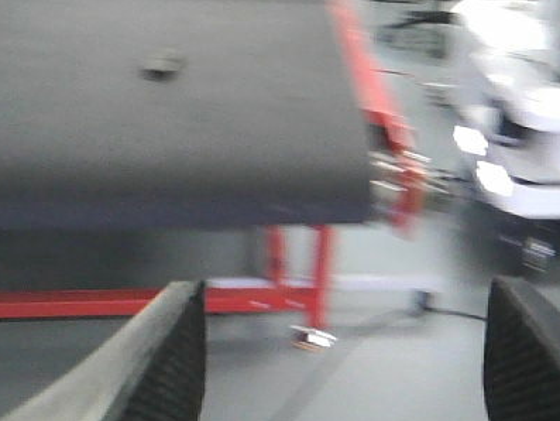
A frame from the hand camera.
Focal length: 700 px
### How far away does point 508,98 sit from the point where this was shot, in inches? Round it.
68

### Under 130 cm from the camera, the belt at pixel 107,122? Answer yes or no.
yes

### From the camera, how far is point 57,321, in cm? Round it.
170

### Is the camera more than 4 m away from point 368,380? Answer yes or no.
no

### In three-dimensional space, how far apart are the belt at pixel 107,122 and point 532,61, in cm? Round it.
144

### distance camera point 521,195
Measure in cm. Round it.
177

